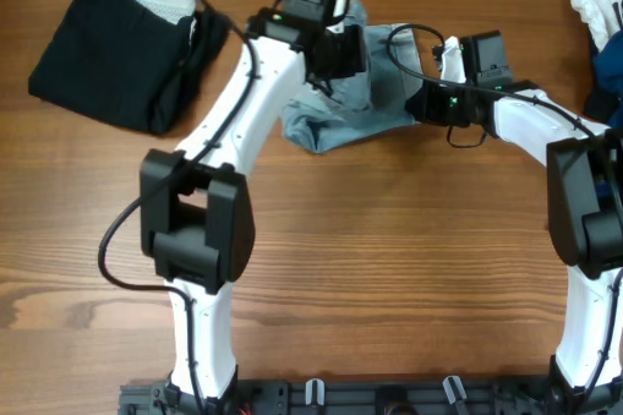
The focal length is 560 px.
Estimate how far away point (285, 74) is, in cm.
58.5
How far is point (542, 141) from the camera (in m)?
0.620
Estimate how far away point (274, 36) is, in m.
0.601
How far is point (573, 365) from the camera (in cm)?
66.4
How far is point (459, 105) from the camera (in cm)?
84.8
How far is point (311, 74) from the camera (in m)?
0.801
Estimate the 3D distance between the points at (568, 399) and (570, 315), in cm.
12.5
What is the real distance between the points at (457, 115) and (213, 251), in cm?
47.1
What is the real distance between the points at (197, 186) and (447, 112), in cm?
45.7
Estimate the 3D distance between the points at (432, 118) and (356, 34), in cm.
18.6
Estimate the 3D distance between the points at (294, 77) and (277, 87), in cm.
3.5
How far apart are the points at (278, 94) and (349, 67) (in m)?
0.220
